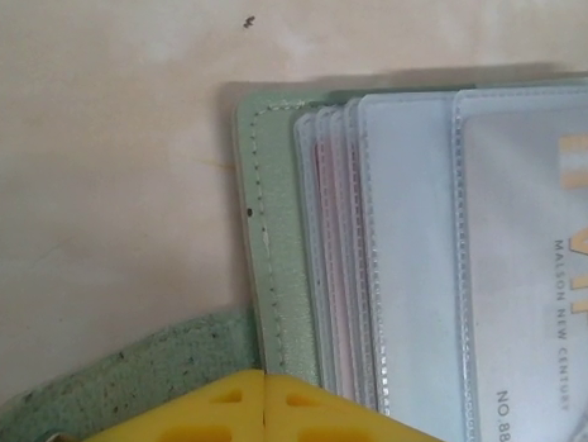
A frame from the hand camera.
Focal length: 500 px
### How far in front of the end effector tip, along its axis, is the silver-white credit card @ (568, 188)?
0.030 meters from the fingertips.

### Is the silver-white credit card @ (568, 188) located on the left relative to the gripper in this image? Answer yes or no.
no

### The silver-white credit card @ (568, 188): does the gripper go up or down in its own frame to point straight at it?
The gripper should go up.

